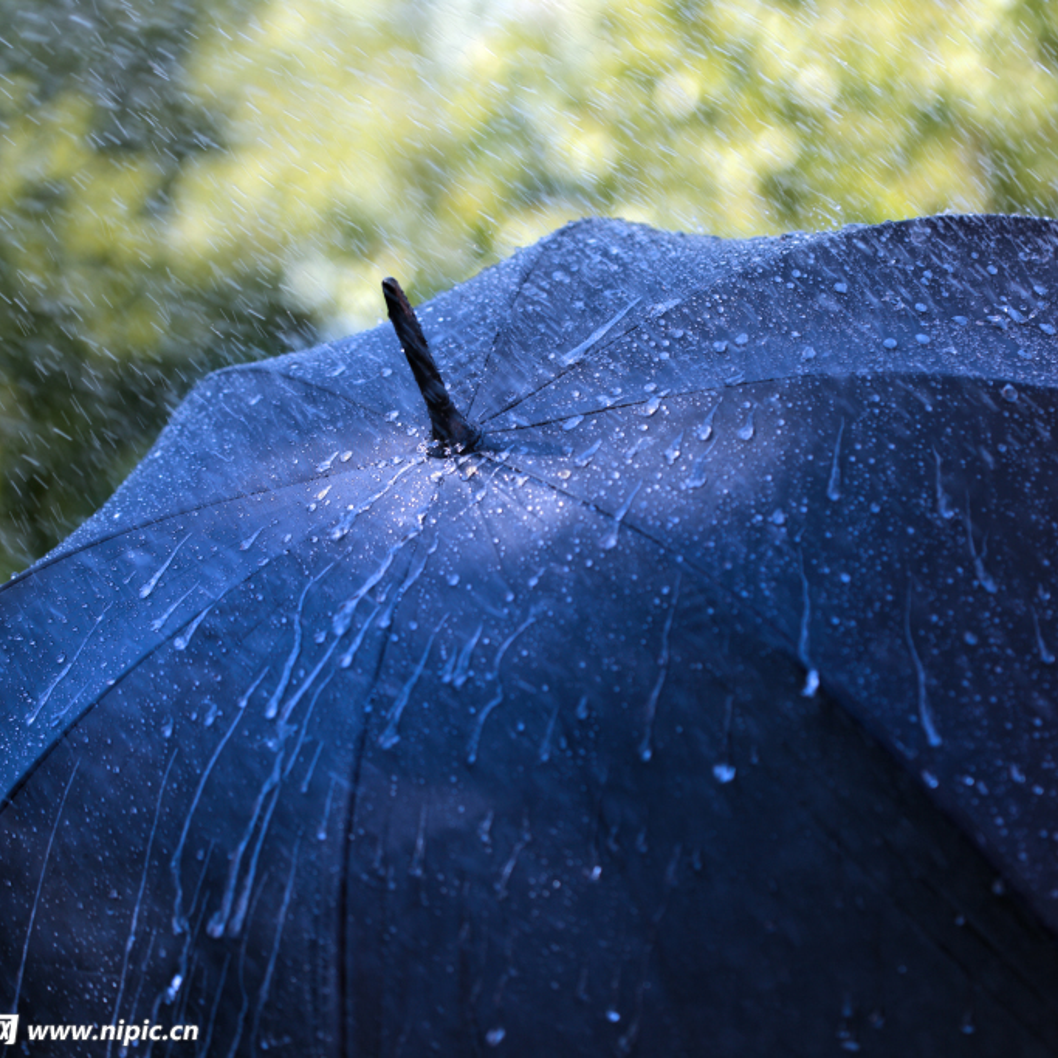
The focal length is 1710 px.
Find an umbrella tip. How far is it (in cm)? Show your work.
Location: (426, 374)
Edge pixels: (384, 278), (463, 451)
Size in the image = √((463 − 384)² + (451 − 278)²) = 190 px
Actual size ≈ 7.0 cm
Depth = focal length × actual size ÷ size in the image = 1710 × 7.0 ÷ 190 = 63.0 cm
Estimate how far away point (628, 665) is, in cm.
58.6
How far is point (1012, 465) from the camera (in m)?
0.611
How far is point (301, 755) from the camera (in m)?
0.610
